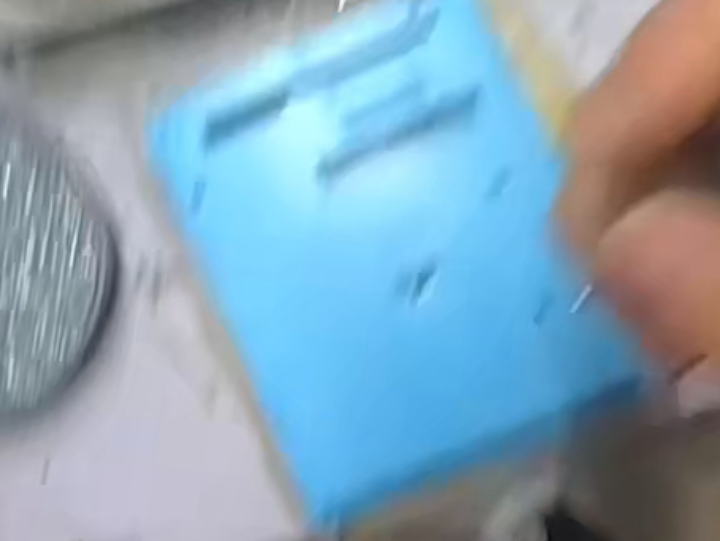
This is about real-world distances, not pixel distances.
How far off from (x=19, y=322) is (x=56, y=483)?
0.070m

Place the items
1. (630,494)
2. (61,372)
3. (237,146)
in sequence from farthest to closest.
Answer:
(630,494) → (61,372) → (237,146)

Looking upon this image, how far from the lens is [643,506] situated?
42.2 centimetres

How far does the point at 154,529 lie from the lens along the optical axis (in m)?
0.388

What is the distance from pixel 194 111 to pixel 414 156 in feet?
0.259

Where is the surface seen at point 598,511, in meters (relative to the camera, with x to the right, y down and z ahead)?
(0.109, 0.110, 0.428)

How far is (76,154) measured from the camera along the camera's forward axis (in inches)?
14.86

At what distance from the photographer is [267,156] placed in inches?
12.35

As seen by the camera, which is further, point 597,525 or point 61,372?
point 597,525

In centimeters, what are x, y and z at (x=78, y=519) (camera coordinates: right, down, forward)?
(-12.0, 10.6, 39.0)

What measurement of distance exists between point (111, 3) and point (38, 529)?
22.1 centimetres

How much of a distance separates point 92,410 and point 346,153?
165mm

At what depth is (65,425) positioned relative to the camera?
386mm

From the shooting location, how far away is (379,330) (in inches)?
12.55

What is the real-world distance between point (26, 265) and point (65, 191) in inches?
1.41

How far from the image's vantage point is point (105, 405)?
15.22 inches

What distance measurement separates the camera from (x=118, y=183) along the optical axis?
38.0 cm

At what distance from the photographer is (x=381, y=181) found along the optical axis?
312mm

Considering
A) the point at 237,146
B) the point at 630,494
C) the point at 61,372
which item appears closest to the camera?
the point at 237,146

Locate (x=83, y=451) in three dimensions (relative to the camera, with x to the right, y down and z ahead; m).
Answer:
(-0.118, 0.077, 0.388)

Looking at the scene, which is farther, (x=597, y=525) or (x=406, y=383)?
(x=597, y=525)

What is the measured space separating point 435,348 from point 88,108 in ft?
0.579

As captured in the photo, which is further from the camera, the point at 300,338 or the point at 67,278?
the point at 67,278
